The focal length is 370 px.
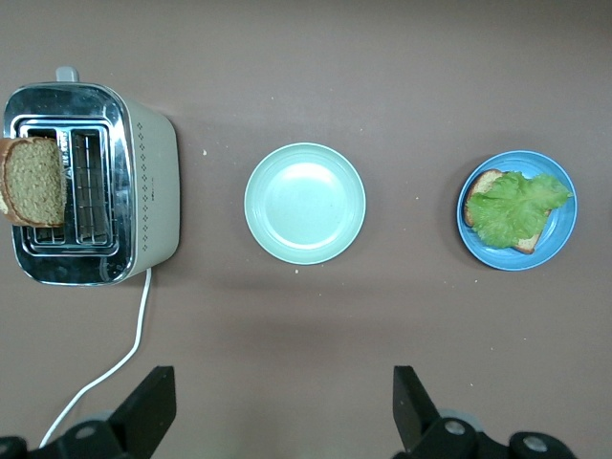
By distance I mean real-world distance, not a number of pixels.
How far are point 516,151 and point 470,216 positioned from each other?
0.420ft

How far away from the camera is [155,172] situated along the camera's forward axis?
51.7cm

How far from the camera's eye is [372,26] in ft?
1.952

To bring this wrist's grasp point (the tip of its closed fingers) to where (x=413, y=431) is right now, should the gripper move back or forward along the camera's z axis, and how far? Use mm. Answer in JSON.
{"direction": "back", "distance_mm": 45}

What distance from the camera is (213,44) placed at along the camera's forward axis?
0.600 metres

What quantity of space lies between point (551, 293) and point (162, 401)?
0.699 metres

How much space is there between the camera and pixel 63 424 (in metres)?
0.679

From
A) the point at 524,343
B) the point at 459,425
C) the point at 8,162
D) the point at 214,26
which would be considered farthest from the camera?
the point at 524,343

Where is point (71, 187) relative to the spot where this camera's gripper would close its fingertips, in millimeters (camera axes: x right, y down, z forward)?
(-283, -118, 289)

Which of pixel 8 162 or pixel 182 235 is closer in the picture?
pixel 8 162

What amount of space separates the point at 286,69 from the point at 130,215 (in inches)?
13.43

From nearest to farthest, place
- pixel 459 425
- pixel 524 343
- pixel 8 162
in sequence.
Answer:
pixel 459 425
pixel 8 162
pixel 524 343

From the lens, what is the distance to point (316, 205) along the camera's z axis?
0.623 metres

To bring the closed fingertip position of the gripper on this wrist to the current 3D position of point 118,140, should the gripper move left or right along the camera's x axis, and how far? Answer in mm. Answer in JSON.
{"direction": "left", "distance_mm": 220}

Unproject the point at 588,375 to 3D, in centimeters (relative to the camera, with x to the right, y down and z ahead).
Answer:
(50.3, 25.6, 66.1)

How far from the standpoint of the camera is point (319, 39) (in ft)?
1.962

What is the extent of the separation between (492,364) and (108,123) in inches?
28.10

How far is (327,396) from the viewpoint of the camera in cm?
67.1

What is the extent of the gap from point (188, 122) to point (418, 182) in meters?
0.397

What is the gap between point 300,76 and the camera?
0.605 metres

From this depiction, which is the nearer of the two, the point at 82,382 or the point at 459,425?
the point at 459,425

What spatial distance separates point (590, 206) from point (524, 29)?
315 mm

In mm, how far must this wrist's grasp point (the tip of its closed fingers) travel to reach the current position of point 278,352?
522

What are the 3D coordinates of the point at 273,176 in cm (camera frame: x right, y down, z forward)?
(-6.0, -9.4, 61.4)

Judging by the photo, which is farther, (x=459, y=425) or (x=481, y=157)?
(x=481, y=157)

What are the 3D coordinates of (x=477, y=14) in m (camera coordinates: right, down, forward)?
(0.272, -0.353, 0.592)

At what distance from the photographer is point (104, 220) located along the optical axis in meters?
0.459
